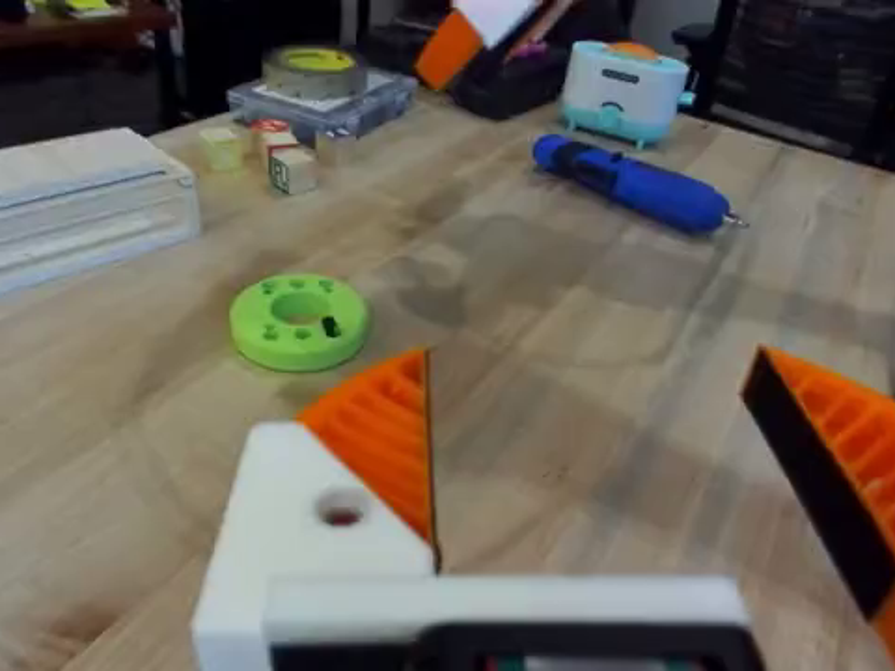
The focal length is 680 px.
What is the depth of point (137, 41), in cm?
340.8
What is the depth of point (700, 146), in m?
0.83
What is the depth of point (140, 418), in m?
0.38
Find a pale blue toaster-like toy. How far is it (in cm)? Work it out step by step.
Location: (625, 86)
Edge pixels: (566, 78), (678, 106)
Size in pixels = √((678 - 566)² + (106 - 78)²) = 115 px
Real size ≈ 13.1 cm
Depth = focal length · real size / size in pixels = 680 · 13.1 / 115 = 77.5 cm
